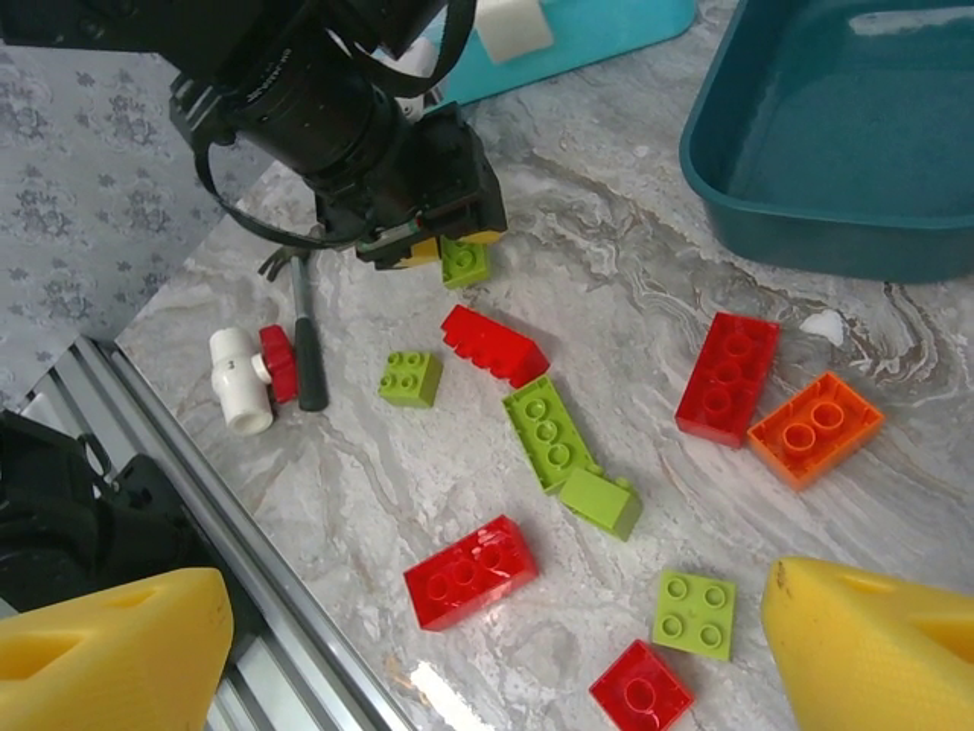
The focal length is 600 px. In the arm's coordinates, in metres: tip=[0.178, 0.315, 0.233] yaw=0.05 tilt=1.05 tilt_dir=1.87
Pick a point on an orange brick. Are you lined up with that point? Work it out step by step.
Orange brick: pixel (827, 422)
Spot straight below the gripper: (689, 677)
Error right in the image ≈ 0.083 m
Error up in the image ≈ 0.100 m
Image right, in the arm's axes = (cos(yaw), sin(yaw)) = (cos(0.05), sin(0.05)) = (0.999, 0.050)
Image up, in the arm's axes = (-sin(yaw), cos(yaw)) = (-0.050, 0.999)
Move = error right * image right + error up * image up = 0.083 * (0.999, 0.050) + 0.100 * (-0.050, 0.999) = (0.078, 0.104) m
New position = tip + move = (0.178, 0.315) + (0.078, 0.104) = (0.256, 0.419) m
Distance to move = sqrt(0.078^2 + 0.104^2) = 0.130 m
Lined up (within 0.02 m)? 0.130 >= 0.02, so no
